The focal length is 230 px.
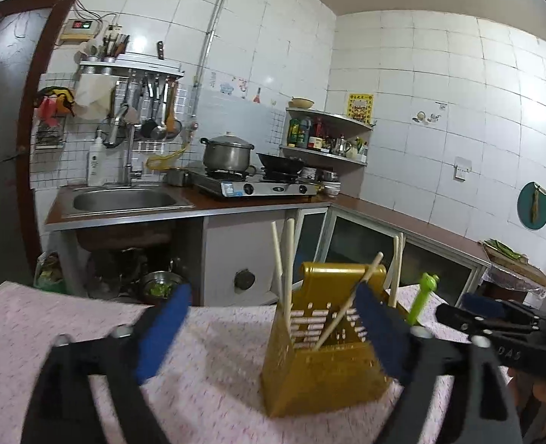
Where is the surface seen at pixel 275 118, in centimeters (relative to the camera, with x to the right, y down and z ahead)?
(1.8, -81.4, 172.8)

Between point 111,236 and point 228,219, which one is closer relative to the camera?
point 111,236

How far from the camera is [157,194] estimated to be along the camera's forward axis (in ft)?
3.282

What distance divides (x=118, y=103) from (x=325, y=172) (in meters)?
1.668

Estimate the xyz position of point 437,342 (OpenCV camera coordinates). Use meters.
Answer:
(0.064, 0.047, 0.065)

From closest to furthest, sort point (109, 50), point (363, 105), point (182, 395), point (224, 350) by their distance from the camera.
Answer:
point (182, 395) → point (224, 350) → point (109, 50) → point (363, 105)

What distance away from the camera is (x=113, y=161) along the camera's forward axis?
1001 mm

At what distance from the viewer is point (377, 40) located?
5.098 feet

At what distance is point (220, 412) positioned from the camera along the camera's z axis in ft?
0.624

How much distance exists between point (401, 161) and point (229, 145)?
137.8 centimetres

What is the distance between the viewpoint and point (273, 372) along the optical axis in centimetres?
20.5

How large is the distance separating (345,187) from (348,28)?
5.581ft

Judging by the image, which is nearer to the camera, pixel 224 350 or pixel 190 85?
pixel 224 350

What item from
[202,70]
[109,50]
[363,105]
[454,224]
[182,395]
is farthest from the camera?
[363,105]

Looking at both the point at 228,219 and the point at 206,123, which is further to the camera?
the point at 206,123

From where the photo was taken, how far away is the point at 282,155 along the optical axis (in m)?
1.912

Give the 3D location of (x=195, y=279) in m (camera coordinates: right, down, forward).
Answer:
(-0.359, 0.268, 1.035)

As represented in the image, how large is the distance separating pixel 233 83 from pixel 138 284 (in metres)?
1.352

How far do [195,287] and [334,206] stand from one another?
981 mm

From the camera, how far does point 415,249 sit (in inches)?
46.36

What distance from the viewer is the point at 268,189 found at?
1.182 m

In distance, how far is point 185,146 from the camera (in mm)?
1265

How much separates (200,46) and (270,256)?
1.373 metres
